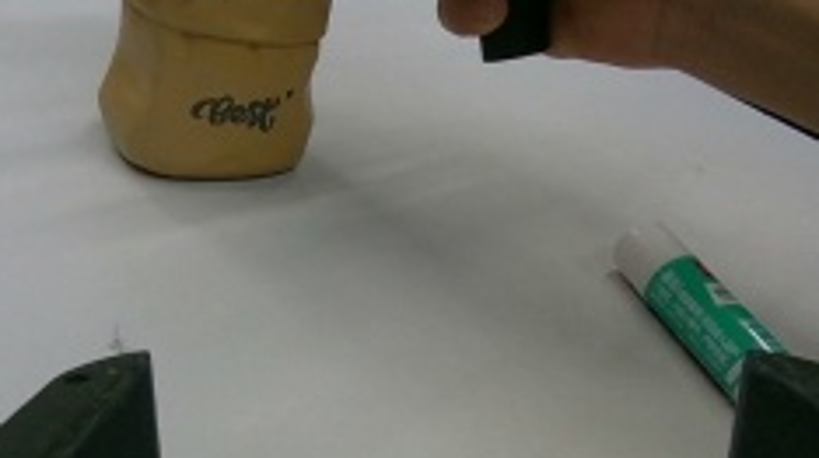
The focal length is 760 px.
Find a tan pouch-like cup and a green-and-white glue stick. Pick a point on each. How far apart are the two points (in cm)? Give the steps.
Tan pouch-like cup: pixel (208, 85), depth ~ 27.1 cm
Green-and-white glue stick: pixel (715, 330), depth ~ 27.1 cm
Gap across the image ~ 20.2 cm
Depth gap = 27.1 - 27.1 = 0.0 cm
Distance = sqrt(gap across the image**2 + depth gap**2) = sqrt(20.2**2 + 0.0**2) = 20.2 cm
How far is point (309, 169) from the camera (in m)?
0.329
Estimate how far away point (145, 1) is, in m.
0.259
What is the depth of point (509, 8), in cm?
25.2
